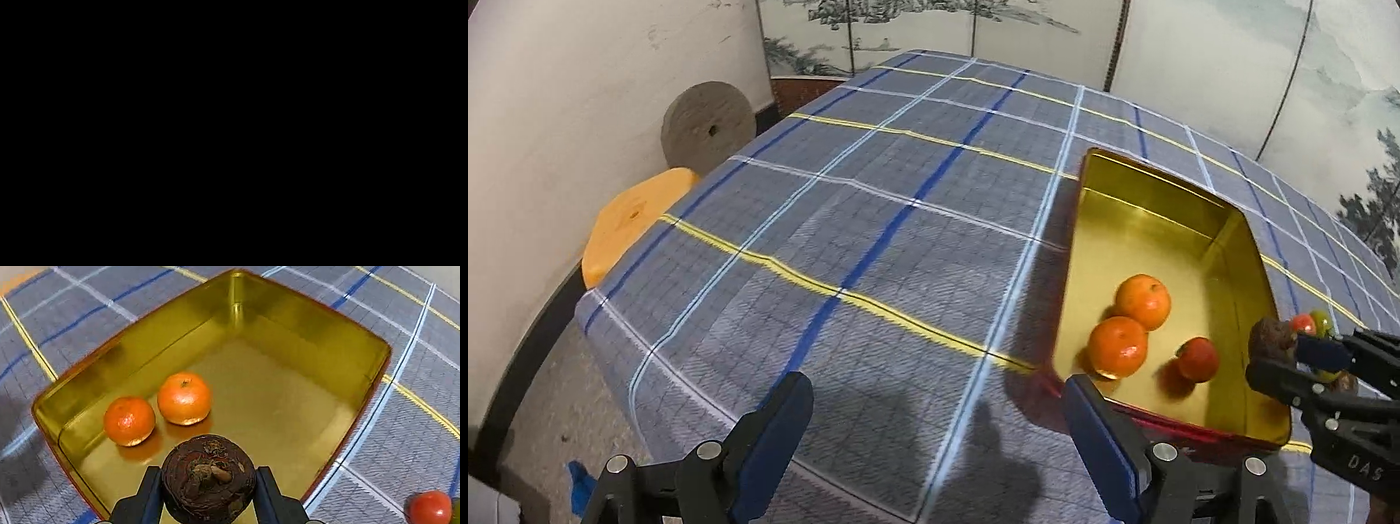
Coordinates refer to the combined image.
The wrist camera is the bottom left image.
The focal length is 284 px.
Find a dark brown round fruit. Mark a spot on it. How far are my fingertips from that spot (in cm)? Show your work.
Where the fingertips would meet: at (209, 479), depth ≈ 12.9 cm
Dark brown round fruit: at (210, 495), depth ≈ 10.0 cm
Forward = object depth - fingertip depth = 10.0 - 12.9 = -2.9 cm
Right of the fingertips ≈ 0.0 cm
Down from the fingertips ≈ -0.2 cm
Distance = √(forward² + right² + down²) = √((-2.9)² + 0.0² + (-0.2)²) = 2.9 cm
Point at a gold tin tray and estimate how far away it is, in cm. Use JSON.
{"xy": [283, 402], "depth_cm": 22.4}
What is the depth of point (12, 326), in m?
0.319
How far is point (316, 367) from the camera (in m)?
0.244
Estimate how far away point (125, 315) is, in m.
0.306
